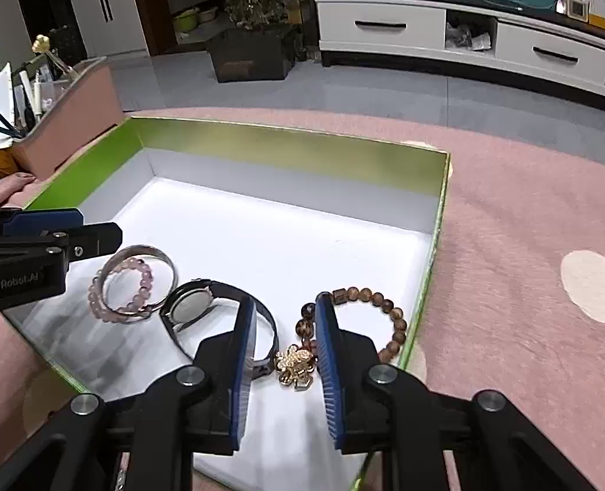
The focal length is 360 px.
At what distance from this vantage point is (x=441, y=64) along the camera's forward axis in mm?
1443

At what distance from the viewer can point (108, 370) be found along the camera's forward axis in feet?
0.66

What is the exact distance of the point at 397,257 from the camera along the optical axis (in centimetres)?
24.7

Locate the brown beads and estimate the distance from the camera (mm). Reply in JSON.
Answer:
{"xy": [369, 309], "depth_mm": 221}

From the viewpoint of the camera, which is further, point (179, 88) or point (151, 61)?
point (151, 61)

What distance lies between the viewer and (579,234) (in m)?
0.24

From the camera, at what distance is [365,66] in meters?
1.60

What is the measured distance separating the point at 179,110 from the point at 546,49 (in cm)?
158.8

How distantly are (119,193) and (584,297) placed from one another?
0.40m

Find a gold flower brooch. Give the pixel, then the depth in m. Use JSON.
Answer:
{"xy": [296, 364], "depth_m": 0.187}

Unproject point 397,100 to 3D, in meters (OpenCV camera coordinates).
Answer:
(0.391, -0.585, 1.347)

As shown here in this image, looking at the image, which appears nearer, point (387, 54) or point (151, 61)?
point (387, 54)

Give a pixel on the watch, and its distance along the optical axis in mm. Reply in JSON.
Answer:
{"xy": [205, 309], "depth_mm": 225}

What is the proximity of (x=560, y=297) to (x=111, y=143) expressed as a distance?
384 mm

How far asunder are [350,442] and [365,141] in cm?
19.1

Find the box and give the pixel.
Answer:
(433, 233)

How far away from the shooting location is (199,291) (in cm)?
21.0

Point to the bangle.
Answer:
(135, 280)

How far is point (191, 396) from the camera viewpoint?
2.86 inches

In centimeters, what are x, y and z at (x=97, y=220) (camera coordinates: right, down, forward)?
(-18.5, -2.0, 28.7)

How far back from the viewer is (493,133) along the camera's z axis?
3.766 ft

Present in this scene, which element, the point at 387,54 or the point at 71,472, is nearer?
the point at 71,472
